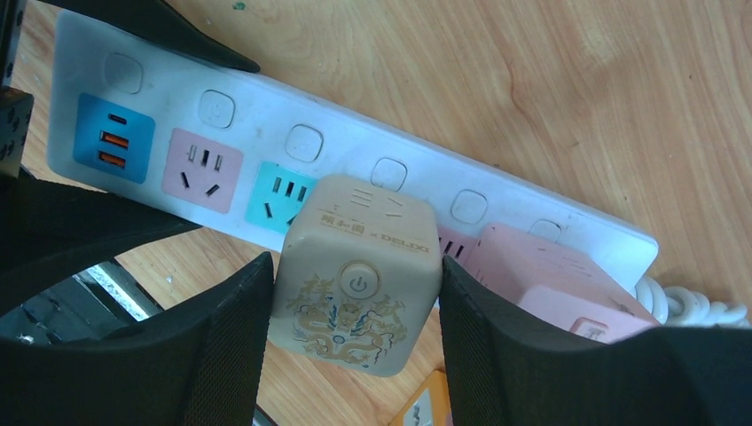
If this photo were mirrored horizontally, on which side of the gripper would the pink adapter appear, right or left?
Answer:
left
If the robot kept only the right half of the image, would the pink adapter still be visible?
Answer:
yes
